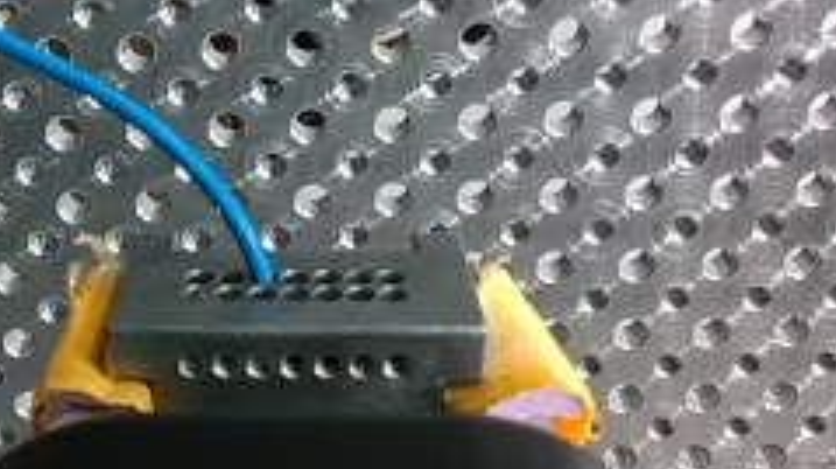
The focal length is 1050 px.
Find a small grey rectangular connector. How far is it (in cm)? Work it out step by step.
Pixel: (348, 337)
Endpoints: (110, 323), (484, 323)
Span in pixels = 484 - 110 = 374 px
Physical span: about 4.3 cm
Distance from the camera = focal length * physical span / span in pixels = 1050 * 4.3 / 374 = 12.1 cm
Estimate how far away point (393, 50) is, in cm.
24.6
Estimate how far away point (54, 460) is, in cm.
8.8
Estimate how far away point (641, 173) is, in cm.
25.5
